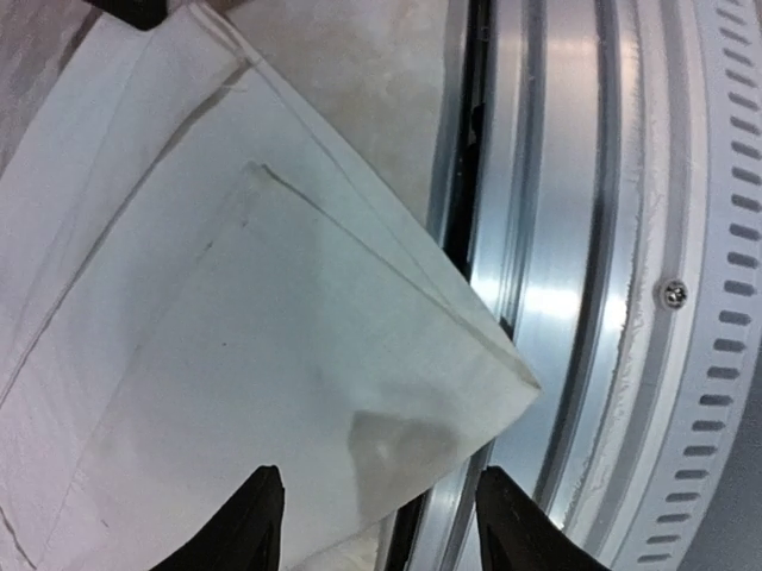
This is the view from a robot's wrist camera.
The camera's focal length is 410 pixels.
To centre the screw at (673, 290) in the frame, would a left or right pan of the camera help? right
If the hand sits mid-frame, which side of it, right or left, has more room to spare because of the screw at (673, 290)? left
